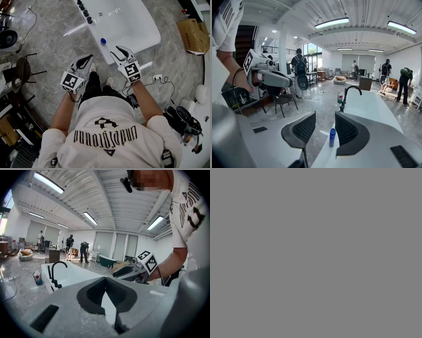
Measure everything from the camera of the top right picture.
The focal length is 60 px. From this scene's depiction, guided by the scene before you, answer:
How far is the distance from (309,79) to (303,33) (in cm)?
253.4

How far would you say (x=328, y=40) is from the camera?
325.5cm

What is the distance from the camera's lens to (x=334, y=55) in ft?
16.264

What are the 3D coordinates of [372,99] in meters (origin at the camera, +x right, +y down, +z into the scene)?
(1.172, 0.345, 0.902)

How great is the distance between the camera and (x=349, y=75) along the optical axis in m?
4.899

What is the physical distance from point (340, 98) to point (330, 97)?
1.709 ft

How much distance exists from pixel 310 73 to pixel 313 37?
2031mm

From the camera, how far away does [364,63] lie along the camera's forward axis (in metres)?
4.160

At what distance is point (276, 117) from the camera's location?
1196 mm

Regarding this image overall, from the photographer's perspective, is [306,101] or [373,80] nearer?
[306,101]

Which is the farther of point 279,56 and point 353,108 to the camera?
point 279,56

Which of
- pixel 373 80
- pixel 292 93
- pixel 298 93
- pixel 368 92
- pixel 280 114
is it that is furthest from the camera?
pixel 373 80

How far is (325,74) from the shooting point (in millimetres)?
4823

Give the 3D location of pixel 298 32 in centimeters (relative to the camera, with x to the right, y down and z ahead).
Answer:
(-96.9, -250.5, 227.0)

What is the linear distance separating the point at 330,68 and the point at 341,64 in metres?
1.183

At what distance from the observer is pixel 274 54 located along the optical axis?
6073 millimetres

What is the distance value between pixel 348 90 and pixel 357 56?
493.2 centimetres

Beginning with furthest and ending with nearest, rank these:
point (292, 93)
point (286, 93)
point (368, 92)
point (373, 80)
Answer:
point (373, 80), point (292, 93), point (286, 93), point (368, 92)

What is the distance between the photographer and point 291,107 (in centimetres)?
160.1

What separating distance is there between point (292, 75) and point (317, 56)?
4.112 metres

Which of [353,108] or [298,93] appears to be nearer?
[353,108]

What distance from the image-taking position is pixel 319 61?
5.602m

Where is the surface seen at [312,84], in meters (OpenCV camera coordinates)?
(-0.271, 0.050, 3.702)
